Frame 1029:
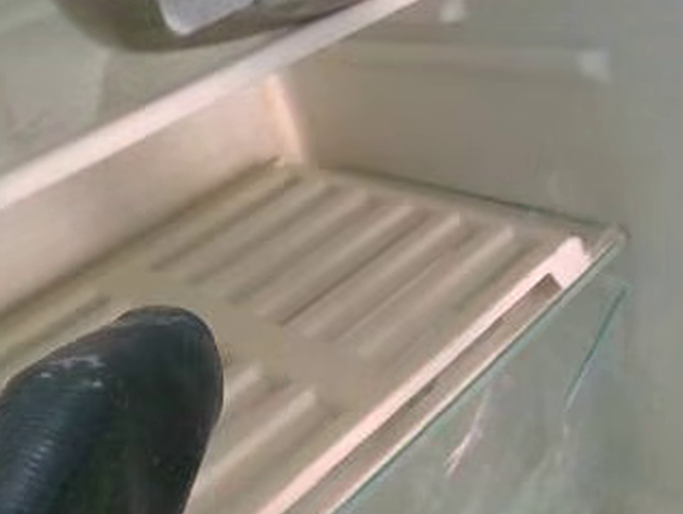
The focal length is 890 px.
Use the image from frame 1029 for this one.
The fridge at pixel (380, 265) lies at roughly 461 millimeters from the camera.
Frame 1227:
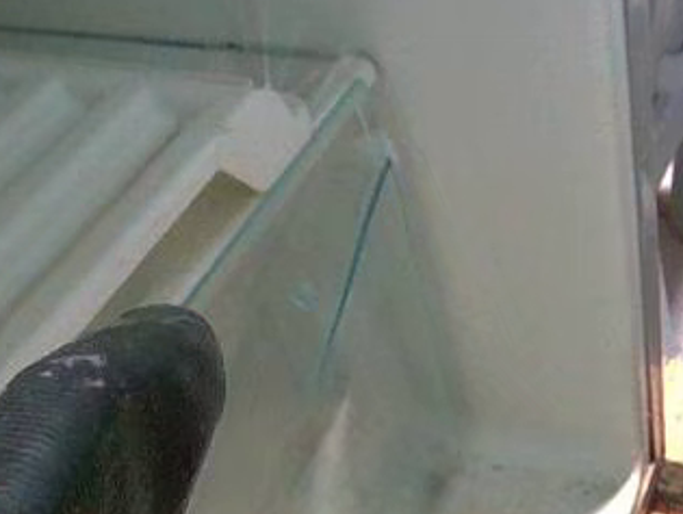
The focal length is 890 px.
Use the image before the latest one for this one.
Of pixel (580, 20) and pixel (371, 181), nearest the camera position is pixel (580, 20).
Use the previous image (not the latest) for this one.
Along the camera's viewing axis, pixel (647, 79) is 405 millimeters out.
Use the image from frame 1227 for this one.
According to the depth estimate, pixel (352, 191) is 279 millimeters from the camera.
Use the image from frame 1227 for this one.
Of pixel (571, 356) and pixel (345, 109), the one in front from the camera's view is pixel (345, 109).
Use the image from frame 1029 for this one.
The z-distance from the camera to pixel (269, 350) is 419 millimeters.
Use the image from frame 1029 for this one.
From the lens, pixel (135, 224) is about 554 millimeters away.
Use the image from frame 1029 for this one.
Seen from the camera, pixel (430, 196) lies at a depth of 517 millimeters.
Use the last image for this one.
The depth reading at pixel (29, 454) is 66 millimeters.
